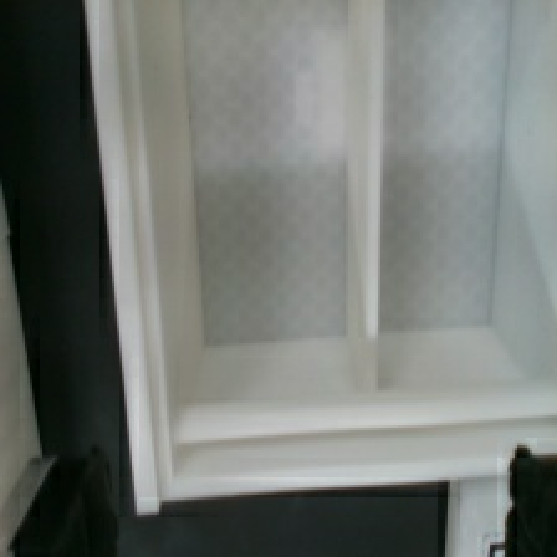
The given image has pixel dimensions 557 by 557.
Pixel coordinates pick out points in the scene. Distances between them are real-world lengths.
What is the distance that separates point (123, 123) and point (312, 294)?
0.091 meters

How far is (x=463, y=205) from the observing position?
162 millimetres

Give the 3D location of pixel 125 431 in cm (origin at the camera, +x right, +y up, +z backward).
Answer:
(-7.1, -4.0, -17.9)

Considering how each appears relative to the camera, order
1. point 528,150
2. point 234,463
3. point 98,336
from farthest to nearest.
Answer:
1. point 98,336
2. point 528,150
3. point 234,463

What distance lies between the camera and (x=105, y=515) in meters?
0.079

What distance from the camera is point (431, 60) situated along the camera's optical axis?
152 millimetres

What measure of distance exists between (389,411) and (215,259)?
0.080 m

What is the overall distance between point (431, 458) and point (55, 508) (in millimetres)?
97

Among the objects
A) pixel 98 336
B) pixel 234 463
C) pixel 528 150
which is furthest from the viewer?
pixel 98 336

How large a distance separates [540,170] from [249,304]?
0.366 ft

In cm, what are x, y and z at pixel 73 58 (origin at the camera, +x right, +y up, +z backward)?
(-8.0, 4.6, -15.0)

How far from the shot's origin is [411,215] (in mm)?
162

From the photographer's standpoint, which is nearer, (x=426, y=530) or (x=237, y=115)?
(x=237, y=115)

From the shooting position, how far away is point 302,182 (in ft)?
0.524

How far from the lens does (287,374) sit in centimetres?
15.8

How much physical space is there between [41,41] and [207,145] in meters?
0.066

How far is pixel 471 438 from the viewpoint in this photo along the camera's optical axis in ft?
0.389

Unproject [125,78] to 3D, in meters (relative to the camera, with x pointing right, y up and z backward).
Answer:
(-0.039, 0.028, -0.099)

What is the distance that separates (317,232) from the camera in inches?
6.43

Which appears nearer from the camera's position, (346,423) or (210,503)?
(346,423)

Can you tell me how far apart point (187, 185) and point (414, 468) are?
9.6cm

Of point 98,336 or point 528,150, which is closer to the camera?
point 528,150

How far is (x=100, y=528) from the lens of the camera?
3.06 inches
